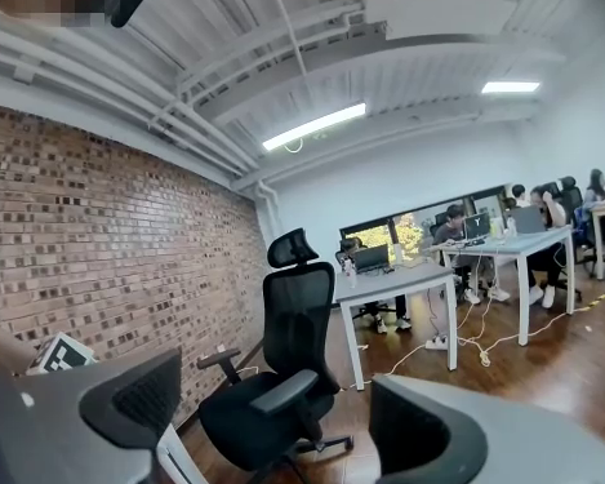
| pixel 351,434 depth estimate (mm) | 799 |
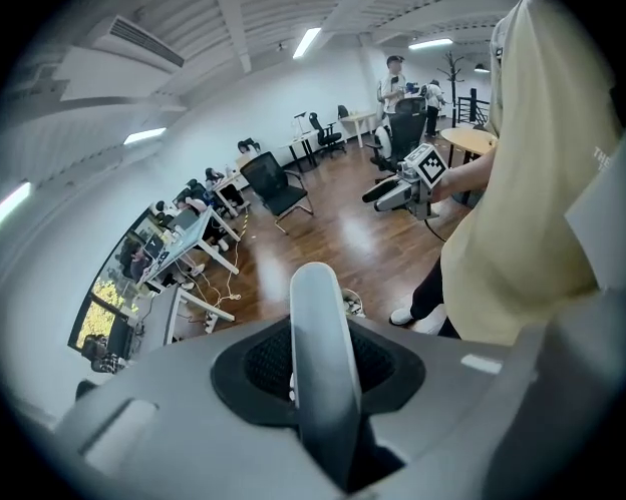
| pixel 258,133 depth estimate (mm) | 2971 |
